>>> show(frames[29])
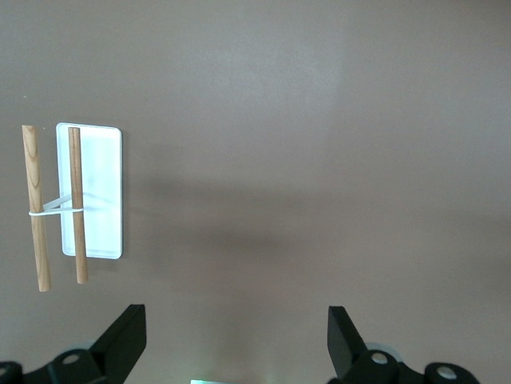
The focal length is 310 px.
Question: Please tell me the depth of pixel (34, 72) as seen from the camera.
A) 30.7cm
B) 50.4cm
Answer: B

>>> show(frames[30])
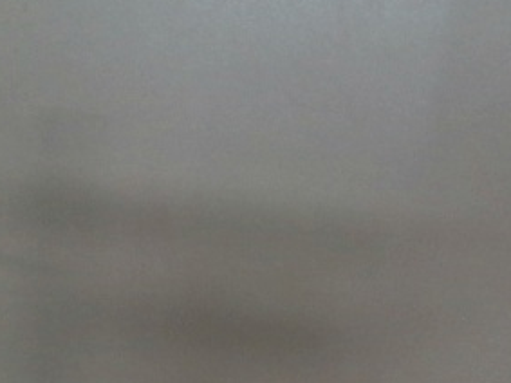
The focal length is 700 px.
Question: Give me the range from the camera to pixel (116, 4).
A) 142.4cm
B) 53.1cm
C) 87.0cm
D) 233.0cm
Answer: B

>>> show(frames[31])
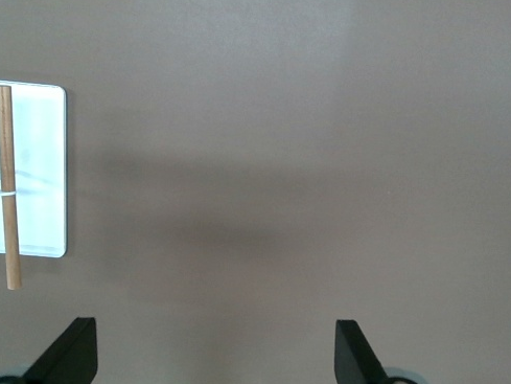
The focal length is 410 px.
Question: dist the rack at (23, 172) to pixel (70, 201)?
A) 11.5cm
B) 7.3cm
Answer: B

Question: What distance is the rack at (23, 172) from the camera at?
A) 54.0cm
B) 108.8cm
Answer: A

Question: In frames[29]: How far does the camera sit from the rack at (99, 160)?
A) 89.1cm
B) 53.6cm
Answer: B

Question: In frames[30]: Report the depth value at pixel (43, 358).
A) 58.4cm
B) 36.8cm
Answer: A

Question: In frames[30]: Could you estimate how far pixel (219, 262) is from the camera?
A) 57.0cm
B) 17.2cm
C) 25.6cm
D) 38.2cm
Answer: A

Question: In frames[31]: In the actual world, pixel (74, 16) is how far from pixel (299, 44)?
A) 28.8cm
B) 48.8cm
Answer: A

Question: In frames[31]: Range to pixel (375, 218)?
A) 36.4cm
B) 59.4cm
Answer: B

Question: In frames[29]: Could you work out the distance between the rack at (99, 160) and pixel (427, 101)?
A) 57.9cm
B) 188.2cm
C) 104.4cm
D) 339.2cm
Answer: A

